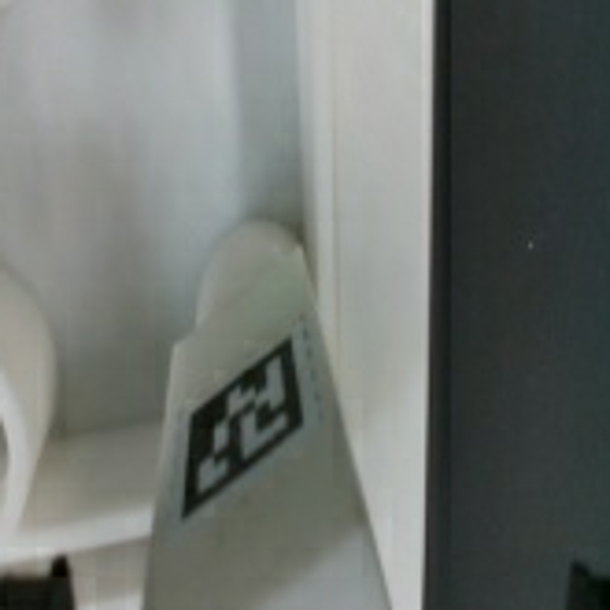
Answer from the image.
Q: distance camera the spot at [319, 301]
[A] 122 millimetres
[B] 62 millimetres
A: [A]
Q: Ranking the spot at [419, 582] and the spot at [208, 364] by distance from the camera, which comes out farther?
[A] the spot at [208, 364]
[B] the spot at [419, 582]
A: [B]
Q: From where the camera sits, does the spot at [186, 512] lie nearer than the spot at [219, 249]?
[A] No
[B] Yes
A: [B]
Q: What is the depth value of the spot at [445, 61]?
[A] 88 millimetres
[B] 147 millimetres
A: [B]
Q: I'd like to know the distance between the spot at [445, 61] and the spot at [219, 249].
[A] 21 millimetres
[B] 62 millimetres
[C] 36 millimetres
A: [B]
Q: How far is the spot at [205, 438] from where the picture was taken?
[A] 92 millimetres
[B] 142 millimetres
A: [A]
